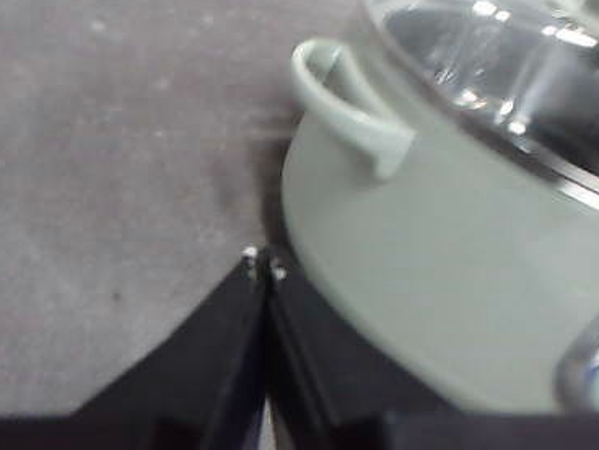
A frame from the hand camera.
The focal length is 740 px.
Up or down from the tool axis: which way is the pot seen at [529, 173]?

down

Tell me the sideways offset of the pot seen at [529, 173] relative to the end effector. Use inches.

right: 3.8 in

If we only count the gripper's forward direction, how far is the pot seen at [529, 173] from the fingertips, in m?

~0.128 m

